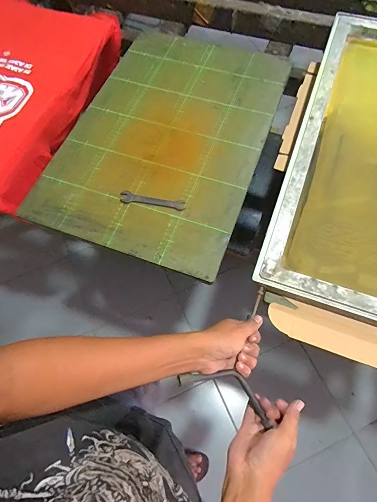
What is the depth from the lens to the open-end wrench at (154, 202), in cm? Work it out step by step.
Edge pixels: (119, 196), (185, 205)
True size across the view ≈ 12.4 cm
Size in pixels = √((185 − 119)² + (205 − 196)²) = 67 px
Focal length ≈ 320 px
Depth = focal length × true size / size in pixels = 320 × 12.4 / 67 = 59.2 cm
